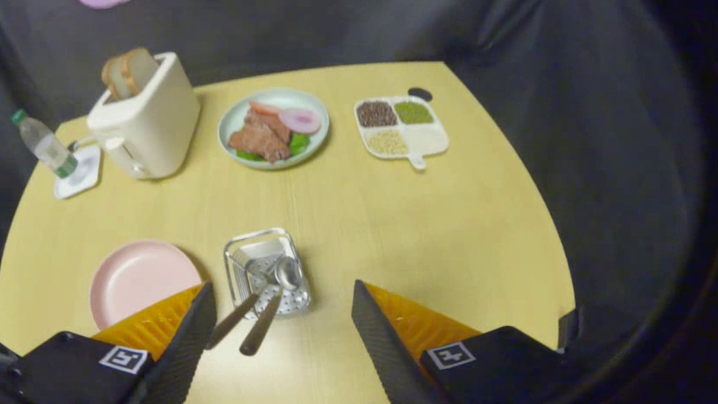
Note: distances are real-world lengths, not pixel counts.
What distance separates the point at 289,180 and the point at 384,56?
49.1 cm

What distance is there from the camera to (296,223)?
40.9 cm

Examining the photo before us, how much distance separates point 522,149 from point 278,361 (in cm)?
97.0

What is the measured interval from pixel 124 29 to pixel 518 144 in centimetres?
126.0

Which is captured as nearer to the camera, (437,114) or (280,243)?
(280,243)

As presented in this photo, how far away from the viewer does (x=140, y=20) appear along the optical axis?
0.394m

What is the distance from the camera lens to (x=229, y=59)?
58.9 cm

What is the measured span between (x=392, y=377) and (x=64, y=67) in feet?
3.383

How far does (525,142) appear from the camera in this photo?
2.772 feet

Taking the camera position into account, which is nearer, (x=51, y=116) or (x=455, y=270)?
(x=455, y=270)

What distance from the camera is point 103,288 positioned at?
28.4 centimetres

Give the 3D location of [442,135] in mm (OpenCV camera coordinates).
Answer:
(162, -138, 510)

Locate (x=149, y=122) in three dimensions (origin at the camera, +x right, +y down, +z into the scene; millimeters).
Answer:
(-305, -134, 321)

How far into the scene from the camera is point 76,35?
0.323 metres

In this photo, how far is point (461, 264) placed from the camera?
396 millimetres

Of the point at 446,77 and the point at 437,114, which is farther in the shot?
the point at 446,77

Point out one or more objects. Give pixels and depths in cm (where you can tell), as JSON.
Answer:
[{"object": "cream toaster", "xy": [145, 114], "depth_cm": 31.0}, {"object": "pink plate", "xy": [137, 277], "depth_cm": 31.8}, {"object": "water bottle", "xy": [43, 143]}, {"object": "wire cutlery holder", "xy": [262, 269]}]

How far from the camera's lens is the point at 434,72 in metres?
0.658
